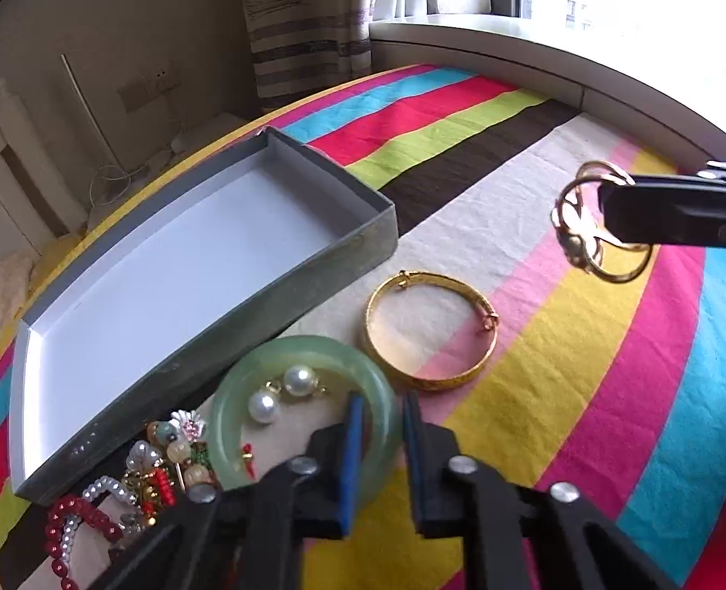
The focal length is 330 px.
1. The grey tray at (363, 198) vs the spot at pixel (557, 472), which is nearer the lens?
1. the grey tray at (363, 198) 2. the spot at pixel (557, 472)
2.
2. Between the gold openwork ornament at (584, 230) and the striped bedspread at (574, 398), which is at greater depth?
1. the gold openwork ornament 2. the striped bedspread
2.
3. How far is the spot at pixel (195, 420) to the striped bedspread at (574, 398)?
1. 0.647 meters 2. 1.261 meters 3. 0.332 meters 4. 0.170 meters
4.
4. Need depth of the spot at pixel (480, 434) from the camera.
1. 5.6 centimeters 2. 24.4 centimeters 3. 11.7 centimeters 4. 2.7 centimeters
3.
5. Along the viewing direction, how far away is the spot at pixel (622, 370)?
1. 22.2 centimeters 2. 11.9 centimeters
2.
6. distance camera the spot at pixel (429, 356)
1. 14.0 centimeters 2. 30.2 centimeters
1.
